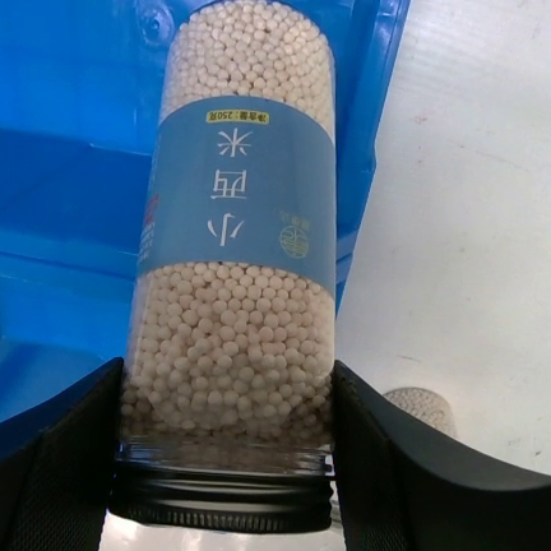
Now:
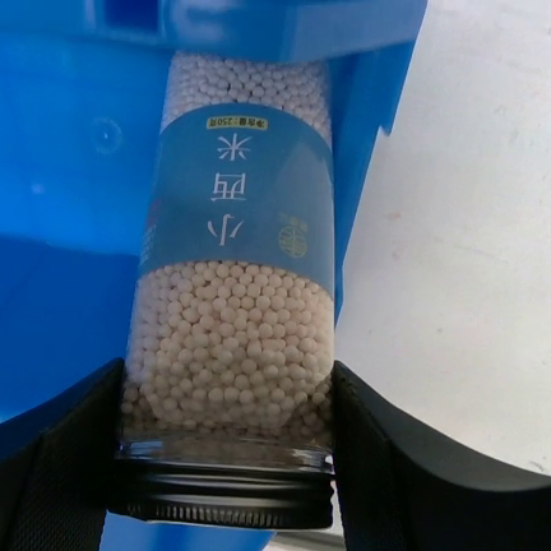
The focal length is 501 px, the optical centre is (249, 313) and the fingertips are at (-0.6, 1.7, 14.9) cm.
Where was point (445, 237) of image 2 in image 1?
[469, 143]
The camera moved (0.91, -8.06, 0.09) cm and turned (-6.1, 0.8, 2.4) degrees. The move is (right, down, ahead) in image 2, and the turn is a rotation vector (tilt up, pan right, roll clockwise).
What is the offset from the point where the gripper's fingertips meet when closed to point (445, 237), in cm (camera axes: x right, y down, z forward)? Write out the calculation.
Match in image 1: (469, 143)
Lens distortion: small
With the camera's turn undone = (469, 143) rotated by (6.1, -0.8, -2.4) degrees = (462, 73)
Disparity in y = 73 − 237 = -164 px
Pixels from centre = 73 − 313 = -240 px
Depth = (focal length × move down − pixels from centre × move ahead) / disparity = (501 × (-8.06) − (-240) × 0.09) / (-164) = (-4038.06 − (-21.6)) / (-164) = -4016.46 / (-164) = 24.5 cm
Right of the camera = (x − centre x) × depth / focal length = (445 − 249) × 24.5 / 501 = 9.6 cm
Down from the camera = (y − centre y) × depth / focal length = (237 − 313) × 24.5 / 501 = -3.7 cm
From the fingertips = (right, down, depth) − fingertips = (9.6, -3.7, 24.5) − (-0.6, 1.7, 14.9) = (10.2, -5.4, 9.6) cm
Would closing now pinch that exact spot? no
